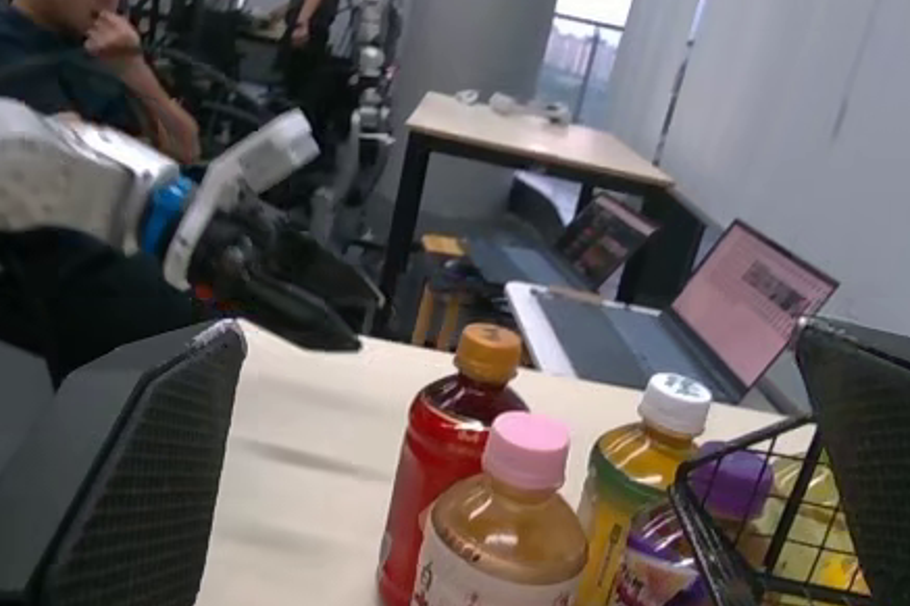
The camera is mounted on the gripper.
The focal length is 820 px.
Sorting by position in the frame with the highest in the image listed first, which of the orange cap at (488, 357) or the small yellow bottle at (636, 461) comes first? The orange cap.
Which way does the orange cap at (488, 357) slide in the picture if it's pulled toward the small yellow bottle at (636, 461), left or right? Right.
